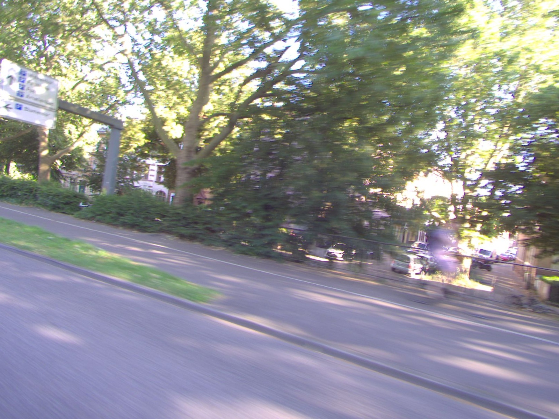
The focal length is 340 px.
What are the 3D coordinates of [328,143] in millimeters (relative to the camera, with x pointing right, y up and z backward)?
(1538, 1972, -10704)

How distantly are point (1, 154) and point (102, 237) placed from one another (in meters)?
47.7

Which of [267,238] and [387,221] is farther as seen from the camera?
[267,238]

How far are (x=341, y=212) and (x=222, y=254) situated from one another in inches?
151

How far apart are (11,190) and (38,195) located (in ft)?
8.30

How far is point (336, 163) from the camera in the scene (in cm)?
1114

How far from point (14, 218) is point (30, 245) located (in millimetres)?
7162

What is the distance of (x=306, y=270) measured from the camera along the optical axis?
946 cm

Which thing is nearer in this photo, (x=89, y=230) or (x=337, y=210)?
(x=337, y=210)

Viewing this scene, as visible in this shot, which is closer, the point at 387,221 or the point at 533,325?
the point at 533,325

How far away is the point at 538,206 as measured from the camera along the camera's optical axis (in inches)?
574

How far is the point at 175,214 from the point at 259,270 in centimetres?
561

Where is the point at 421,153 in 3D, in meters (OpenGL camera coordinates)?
(4.54, 1.74, -10.88)

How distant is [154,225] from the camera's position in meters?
13.4

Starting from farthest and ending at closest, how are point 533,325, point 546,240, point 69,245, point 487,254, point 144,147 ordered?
point 487,254, point 144,147, point 546,240, point 69,245, point 533,325

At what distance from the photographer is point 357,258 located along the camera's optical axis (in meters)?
10.3

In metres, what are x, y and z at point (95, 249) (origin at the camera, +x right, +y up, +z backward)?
(-4.48, -0.94, -8.63)

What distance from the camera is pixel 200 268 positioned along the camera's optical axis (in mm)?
7992

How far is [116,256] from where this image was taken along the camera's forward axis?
8364 mm

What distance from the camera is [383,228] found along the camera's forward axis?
10.3m

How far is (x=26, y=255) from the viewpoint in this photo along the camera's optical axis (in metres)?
7.86

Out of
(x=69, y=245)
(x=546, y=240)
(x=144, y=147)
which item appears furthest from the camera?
(x=144, y=147)

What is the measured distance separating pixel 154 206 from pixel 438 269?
35.4ft
